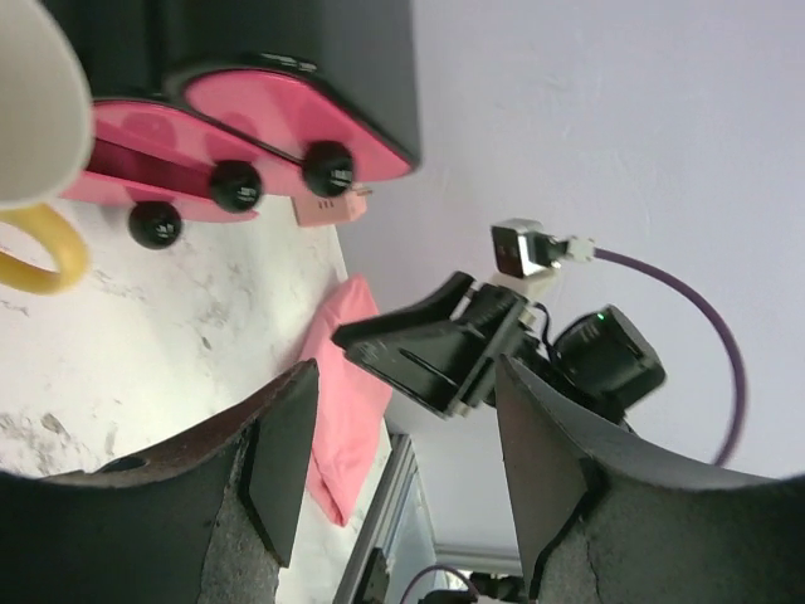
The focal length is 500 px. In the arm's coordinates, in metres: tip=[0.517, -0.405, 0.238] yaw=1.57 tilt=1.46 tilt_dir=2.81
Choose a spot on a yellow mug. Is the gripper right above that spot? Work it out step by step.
Yellow mug: pixel (45, 100)
Spot straight below the gripper: left of the picture
Offset right in the picture: about -0.046 m, ignoring height (the point only appears right of the landing spot because of the viewpoint)
Offset up in the picture: about 0.099 m
Picture right, in the arm's axes = (cos(yaw), sin(yaw)) = (cos(1.57), sin(1.57)) = (0.001, 1.000)
Picture up, in the arm's axes = (-sin(yaw), cos(yaw)) = (-1.000, 0.001)
Move = offset right * picture right + offset up * picture up = -0.046 * (0.001, 1.000) + 0.099 * (-1.000, 0.001) = (-0.099, -0.046) m
New position = tip + move = (0.517, -0.405) + (-0.099, -0.046) = (0.418, -0.451) m
Distance to move = sqrt((-0.099)^2 + (-0.046)^2) = 0.109 m
Lined up (within 0.02 m)? 0.109 >= 0.02, so no
